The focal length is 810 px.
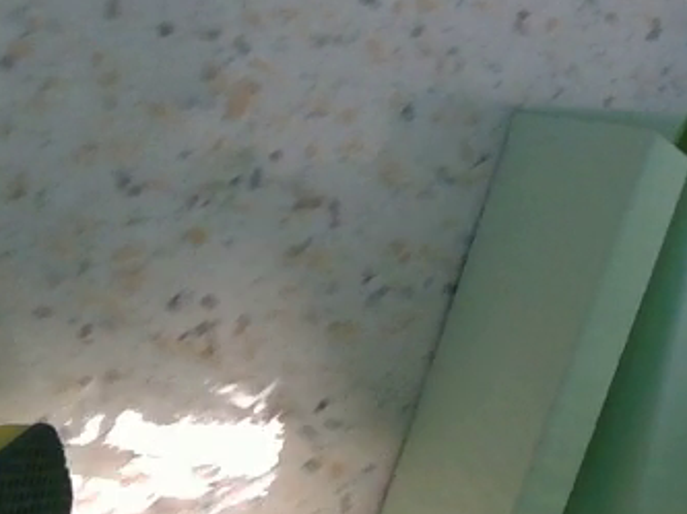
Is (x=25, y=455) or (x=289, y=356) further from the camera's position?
(x=289, y=356)

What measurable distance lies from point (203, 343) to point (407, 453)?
0.036 metres

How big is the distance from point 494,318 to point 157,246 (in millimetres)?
47

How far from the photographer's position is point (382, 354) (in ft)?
0.413

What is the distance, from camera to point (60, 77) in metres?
0.104

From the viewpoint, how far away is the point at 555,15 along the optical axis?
4.69 inches

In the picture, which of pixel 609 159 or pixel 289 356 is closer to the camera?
pixel 609 159

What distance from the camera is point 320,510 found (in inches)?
5.11

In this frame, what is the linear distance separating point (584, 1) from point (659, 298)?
0.053 m

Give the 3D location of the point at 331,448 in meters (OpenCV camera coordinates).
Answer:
(-0.002, 0.029, 0.127)

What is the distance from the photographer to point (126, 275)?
11.2 cm

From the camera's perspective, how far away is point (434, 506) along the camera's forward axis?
0.116 m

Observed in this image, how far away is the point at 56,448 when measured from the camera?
9.8 centimetres

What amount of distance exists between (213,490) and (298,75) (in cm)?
6.2

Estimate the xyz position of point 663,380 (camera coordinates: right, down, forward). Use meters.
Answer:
(0.036, 0.014, 0.090)

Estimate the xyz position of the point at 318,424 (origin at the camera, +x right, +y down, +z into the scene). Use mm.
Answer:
(-3, 25, 126)

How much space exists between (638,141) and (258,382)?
64mm

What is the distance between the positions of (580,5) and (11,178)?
8.6 cm

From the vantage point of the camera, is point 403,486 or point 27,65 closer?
point 27,65

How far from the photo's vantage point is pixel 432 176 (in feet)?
0.396

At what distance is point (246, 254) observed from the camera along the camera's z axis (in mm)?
116
